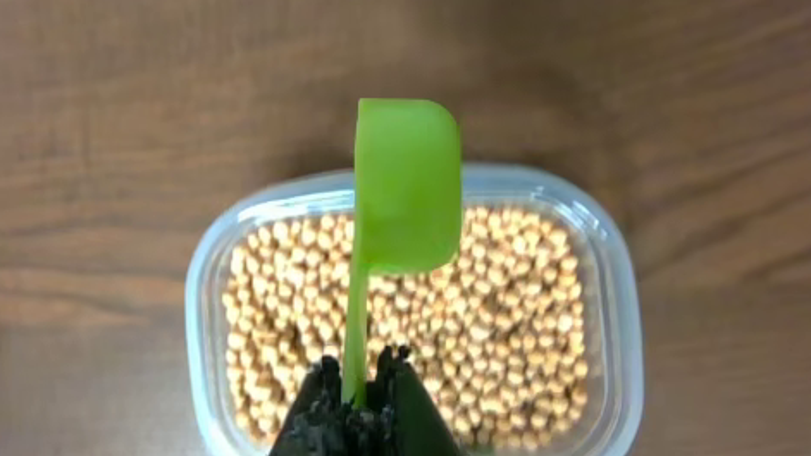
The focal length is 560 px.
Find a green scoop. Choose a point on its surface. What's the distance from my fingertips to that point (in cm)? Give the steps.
Where the fingertips would meet: at (343, 417), depth ~ 9.5 cm
Green scoop: at (405, 188), depth ~ 11.3 cm
Ahead = object depth - fingertip depth = 11.3 - 9.5 = 1.8 cm
Right of the fingertips ~ 1.3 cm
Down from the fingertips ~ -4.0 cm
Distance = sqrt(ahead**2 + right**2 + down**2) = sqrt(1.8**2 + 1.3**2 + (-4.0)**2) = 4.6 cm
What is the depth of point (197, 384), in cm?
20.6
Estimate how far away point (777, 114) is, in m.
0.246
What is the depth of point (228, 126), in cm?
28.3
